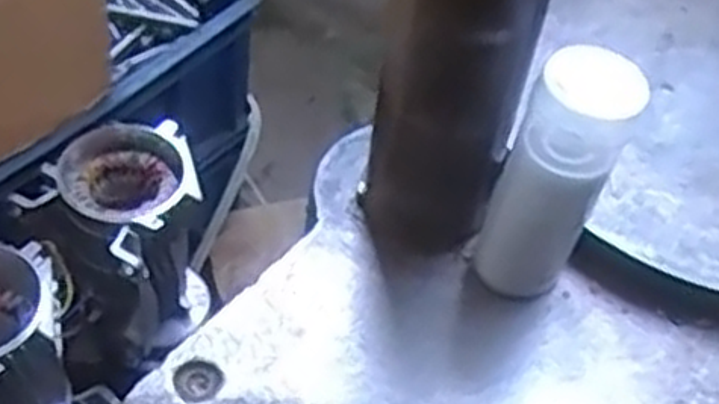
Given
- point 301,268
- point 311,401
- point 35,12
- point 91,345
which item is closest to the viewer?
point 311,401

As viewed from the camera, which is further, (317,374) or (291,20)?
(291,20)

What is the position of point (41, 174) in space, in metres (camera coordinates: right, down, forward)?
(-0.235, -0.021, 0.762)

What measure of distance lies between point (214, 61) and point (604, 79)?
1.668ft

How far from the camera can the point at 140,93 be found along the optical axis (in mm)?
819

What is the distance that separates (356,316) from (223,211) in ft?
1.703

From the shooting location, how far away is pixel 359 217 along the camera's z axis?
0.543 m

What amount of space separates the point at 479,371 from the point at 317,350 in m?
0.075

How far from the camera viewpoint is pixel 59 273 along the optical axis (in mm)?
716

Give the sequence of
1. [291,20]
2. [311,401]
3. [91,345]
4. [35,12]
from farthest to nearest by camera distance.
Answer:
[291,20], [91,345], [35,12], [311,401]

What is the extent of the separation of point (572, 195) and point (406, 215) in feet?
0.292

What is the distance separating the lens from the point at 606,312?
1.688 ft

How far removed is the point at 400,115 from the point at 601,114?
0.096 meters

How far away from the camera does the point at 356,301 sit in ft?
1.646

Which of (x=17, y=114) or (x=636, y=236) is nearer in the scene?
(x=636, y=236)

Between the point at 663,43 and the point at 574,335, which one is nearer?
the point at 574,335

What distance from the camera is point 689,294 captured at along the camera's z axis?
0.518 meters

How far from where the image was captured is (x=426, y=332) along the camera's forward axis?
1.626 feet

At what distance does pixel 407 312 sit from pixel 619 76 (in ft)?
0.480

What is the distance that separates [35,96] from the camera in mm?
743

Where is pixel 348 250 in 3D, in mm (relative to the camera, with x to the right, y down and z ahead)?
(-5, 24, 524)

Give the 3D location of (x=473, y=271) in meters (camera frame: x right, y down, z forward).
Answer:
(0.055, 0.034, 0.520)

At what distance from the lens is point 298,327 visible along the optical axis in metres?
0.486
